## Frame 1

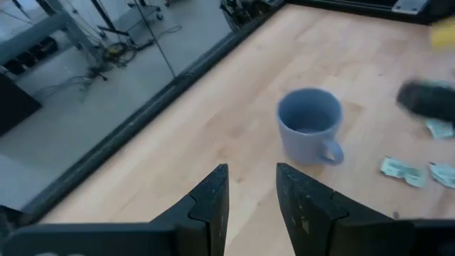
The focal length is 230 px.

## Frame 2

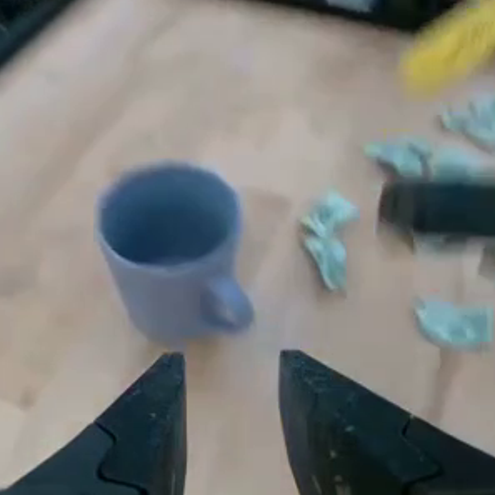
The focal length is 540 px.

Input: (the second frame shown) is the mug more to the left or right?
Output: Left.
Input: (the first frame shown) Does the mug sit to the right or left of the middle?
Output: Right.
